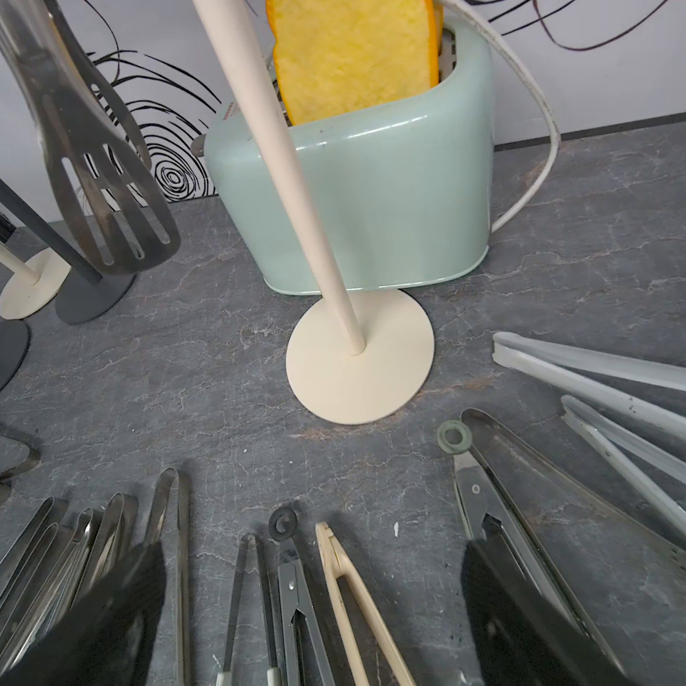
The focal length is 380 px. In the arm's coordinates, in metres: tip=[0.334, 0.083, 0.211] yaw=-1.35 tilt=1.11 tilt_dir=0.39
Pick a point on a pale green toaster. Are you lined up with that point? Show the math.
Pale green toaster: pixel (397, 163)
Going straight down, the gripper lands at: (408, 606)
Gap right in the image: about 0.039 m, ignoring height (the point only appears left of the landing spot because of the viewpoint)
Gap up in the image: about 0.233 m
Image right, in the arm's axes = (cos(yaw), sin(yaw)) = (cos(-1.35), sin(-1.35)) = (0.219, -0.976)
Image up, in the arm's axes = (-sin(yaw), cos(yaw)) = (0.976, 0.219)
Move = gap right * image right + gap up * image up = 0.039 * (0.219, -0.976) + 0.233 * (0.976, 0.219) = (0.236, 0.013) m
New position = tip + move = (0.334, 0.083) + (0.236, 0.013) = (0.570, 0.096) m
Length of the move = sqrt(0.236^2 + 0.013^2) = 0.236 m
Lined up (within 0.02 m)? 0.236 >= 0.02, so no
